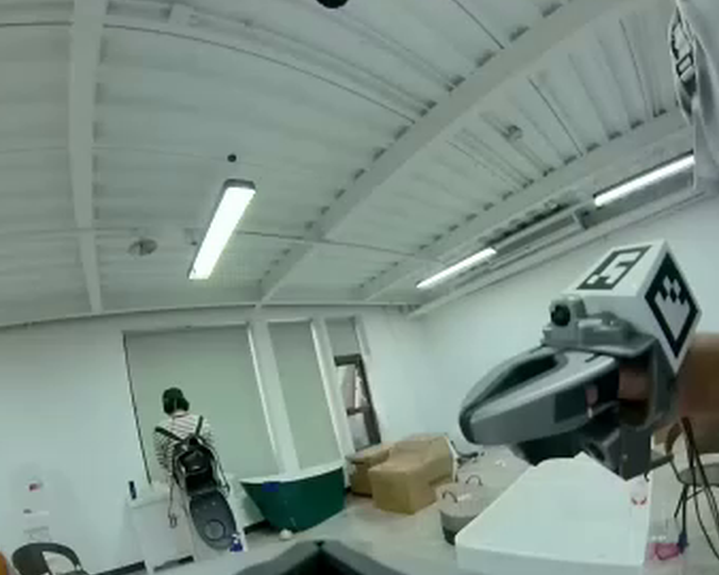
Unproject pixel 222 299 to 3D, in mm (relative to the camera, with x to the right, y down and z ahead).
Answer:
(-1484, 76, 3346)

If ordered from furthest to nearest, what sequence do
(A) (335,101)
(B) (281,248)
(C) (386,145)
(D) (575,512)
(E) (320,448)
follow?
(E) (320,448), (B) (281,248), (C) (386,145), (A) (335,101), (D) (575,512)

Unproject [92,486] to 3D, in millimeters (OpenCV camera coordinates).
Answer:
(-2405, 1627, 1884)

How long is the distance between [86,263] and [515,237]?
4.225 meters

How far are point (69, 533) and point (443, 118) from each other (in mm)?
4201

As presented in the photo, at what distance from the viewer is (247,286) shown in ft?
11.645

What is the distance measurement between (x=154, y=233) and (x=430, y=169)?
206.9 centimetres

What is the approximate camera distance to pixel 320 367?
4120mm

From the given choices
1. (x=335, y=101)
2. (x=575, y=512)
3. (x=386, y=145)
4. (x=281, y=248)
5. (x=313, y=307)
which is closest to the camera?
(x=575, y=512)

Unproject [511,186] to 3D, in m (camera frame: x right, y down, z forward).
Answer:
(1.359, -0.955, 2.910)

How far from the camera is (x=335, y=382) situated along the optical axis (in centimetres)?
406.8

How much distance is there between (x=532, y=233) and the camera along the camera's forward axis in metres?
3.716

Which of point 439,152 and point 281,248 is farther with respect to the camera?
point 281,248

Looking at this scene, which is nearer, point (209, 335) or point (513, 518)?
point (513, 518)

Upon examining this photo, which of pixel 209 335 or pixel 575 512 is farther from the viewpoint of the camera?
pixel 209 335

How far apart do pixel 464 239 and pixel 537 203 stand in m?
0.794

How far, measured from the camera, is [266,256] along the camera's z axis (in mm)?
3096

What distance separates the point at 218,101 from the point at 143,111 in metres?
0.361

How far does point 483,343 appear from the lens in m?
4.668

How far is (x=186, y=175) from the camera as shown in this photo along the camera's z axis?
1850 mm

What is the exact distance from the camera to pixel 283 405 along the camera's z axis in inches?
141.24

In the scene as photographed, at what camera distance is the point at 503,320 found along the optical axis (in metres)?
4.541

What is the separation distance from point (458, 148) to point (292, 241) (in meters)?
1.497
